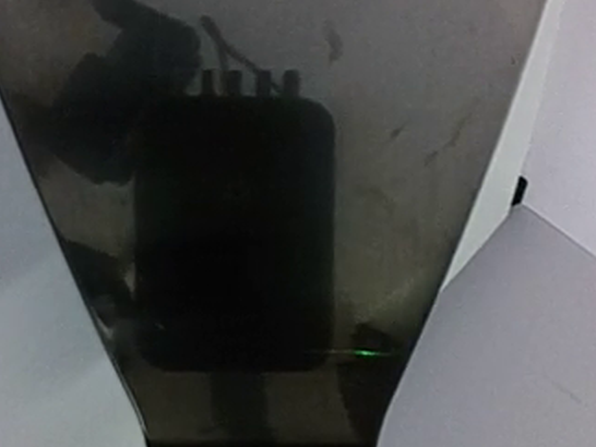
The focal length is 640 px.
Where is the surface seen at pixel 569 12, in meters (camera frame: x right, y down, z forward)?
(0.145, -0.111, 0.305)

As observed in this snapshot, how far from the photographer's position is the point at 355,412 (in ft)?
0.215

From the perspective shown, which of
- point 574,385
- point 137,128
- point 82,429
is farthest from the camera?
point 574,385

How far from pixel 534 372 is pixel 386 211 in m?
0.401

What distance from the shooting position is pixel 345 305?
0.200ft

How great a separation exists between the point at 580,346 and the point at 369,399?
1.335 ft

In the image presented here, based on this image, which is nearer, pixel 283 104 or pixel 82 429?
pixel 283 104

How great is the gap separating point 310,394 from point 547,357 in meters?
0.401

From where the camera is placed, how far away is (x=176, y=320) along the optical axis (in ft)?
0.195

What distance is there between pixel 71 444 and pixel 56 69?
15.4 cm

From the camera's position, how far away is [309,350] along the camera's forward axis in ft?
0.203

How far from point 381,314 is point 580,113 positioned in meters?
0.341

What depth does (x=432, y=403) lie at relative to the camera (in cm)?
41.1

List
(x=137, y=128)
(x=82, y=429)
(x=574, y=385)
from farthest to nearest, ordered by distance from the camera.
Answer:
1. (x=574, y=385)
2. (x=82, y=429)
3. (x=137, y=128)

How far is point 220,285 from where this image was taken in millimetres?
59

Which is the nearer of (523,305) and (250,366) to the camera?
(250,366)

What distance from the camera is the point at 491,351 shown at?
42.3 cm

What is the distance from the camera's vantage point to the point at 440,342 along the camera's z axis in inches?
16.96

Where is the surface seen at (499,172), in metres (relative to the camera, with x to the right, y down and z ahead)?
(0.116, -0.029, 0.352)

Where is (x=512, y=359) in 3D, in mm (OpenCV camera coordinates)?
(149, 94, 419)

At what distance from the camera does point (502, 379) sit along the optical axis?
1.355ft

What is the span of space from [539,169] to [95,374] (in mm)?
356

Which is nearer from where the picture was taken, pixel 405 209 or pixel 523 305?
pixel 405 209
